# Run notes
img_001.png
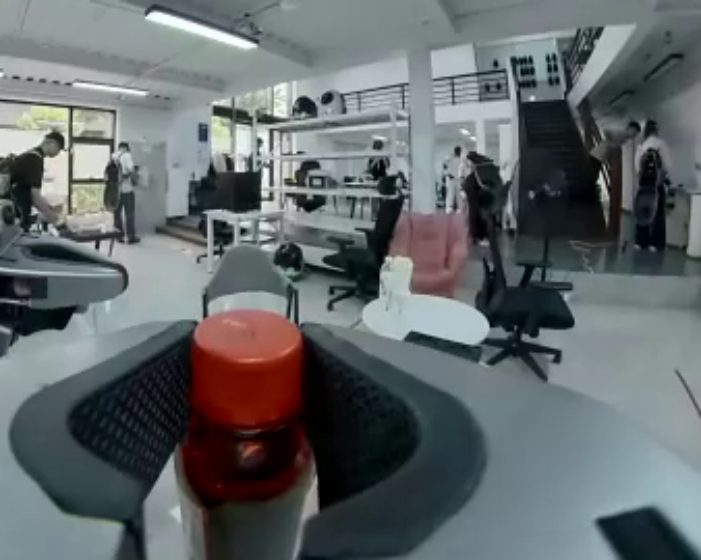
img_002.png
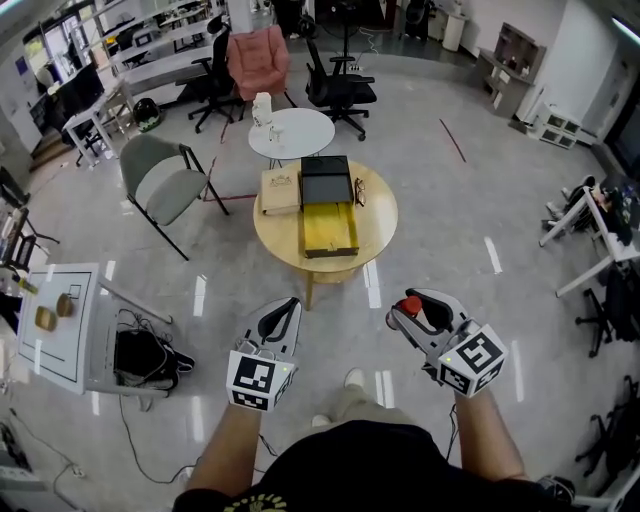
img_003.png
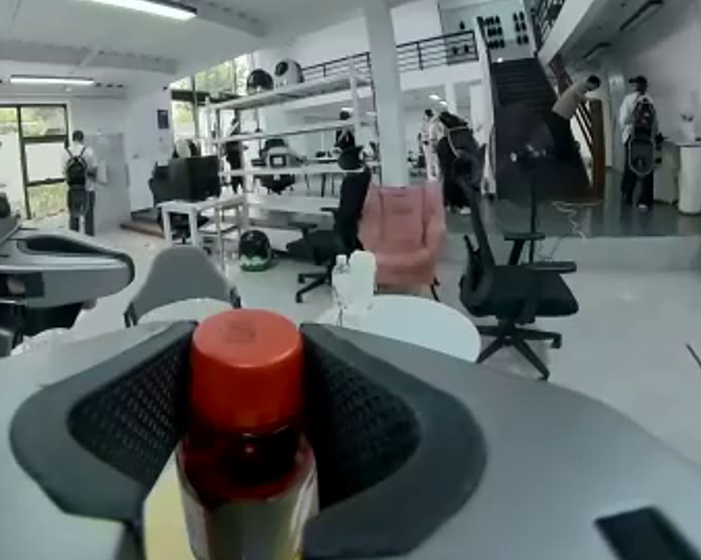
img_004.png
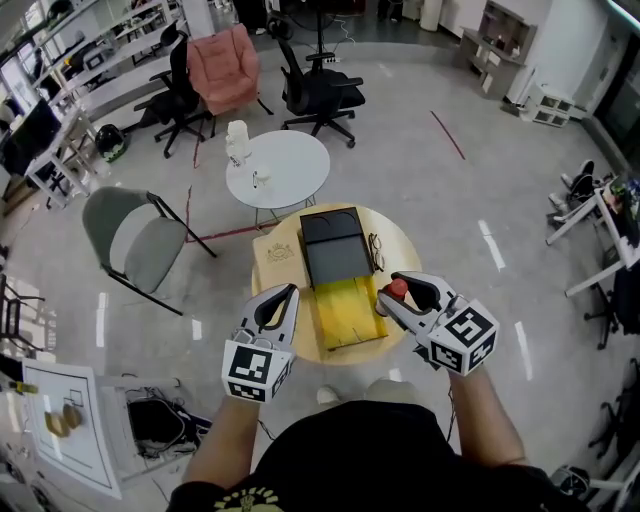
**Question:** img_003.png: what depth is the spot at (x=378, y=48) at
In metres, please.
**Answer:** 2.60 meters

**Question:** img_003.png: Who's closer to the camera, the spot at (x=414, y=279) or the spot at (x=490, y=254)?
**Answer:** the spot at (x=490, y=254)

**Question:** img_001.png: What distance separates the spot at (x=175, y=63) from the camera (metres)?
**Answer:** 3.25 meters

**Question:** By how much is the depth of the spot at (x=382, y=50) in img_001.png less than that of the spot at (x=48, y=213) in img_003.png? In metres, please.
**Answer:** 0.56 meters

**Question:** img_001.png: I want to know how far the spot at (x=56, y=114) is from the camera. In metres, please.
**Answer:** 3.23 meters

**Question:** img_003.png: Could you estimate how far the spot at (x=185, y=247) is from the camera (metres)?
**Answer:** 1.41 meters

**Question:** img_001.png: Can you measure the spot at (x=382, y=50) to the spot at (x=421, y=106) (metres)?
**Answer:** 0.86 meters

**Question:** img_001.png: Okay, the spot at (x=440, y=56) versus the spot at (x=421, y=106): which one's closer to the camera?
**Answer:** the spot at (x=421, y=106)

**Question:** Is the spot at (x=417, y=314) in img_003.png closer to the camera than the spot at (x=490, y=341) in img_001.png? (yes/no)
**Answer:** yes

